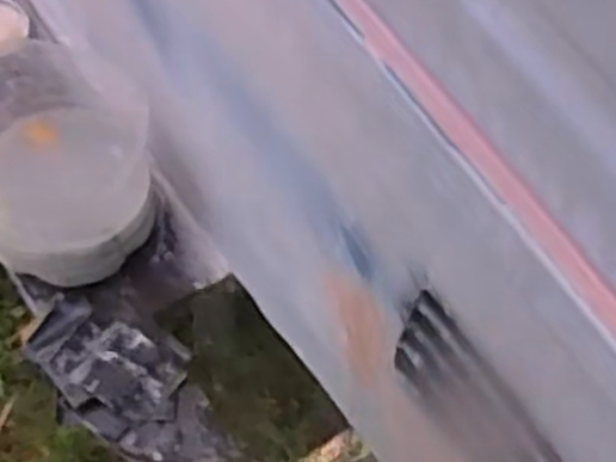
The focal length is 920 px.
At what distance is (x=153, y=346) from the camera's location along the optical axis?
0.93 metres

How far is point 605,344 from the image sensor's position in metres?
0.40

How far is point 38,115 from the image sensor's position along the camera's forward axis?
96.3 cm

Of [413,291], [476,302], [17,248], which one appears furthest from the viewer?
[17,248]

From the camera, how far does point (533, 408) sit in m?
0.55

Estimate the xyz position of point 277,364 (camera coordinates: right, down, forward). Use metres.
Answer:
(-0.051, 0.232, 1.607)

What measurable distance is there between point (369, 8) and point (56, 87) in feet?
1.82

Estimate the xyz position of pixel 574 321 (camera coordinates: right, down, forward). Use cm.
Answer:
(12.4, 4.2, 41.9)

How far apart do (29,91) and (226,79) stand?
28.5 centimetres

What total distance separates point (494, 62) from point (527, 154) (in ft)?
0.15

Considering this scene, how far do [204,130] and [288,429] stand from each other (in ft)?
2.53

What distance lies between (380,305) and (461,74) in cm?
28.1

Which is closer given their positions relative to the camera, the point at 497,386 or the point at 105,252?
the point at 497,386

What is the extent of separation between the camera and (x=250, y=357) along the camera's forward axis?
5.288 ft

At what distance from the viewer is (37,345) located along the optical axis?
93.7 cm

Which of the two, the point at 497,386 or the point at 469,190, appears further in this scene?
the point at 497,386

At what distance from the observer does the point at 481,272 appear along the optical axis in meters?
0.50

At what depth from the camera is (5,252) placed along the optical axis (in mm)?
909

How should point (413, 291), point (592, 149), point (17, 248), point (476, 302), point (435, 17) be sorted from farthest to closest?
point (17, 248)
point (413, 291)
point (476, 302)
point (435, 17)
point (592, 149)

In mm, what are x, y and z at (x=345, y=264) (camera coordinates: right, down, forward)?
(29, 25, 697)

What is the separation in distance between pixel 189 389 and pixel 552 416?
1.566 feet

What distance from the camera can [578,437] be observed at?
1.670 ft

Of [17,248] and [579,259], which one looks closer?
[579,259]
